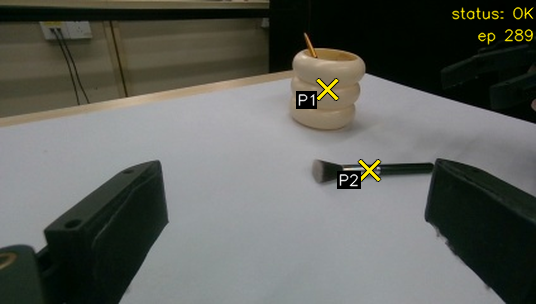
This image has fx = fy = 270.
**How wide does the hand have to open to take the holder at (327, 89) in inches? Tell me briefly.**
Edge to edge, the holder at (327, 89) spans 3.9 in.

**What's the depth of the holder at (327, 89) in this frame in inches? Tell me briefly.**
The holder at (327, 89) sits 14.4 in from the camera.

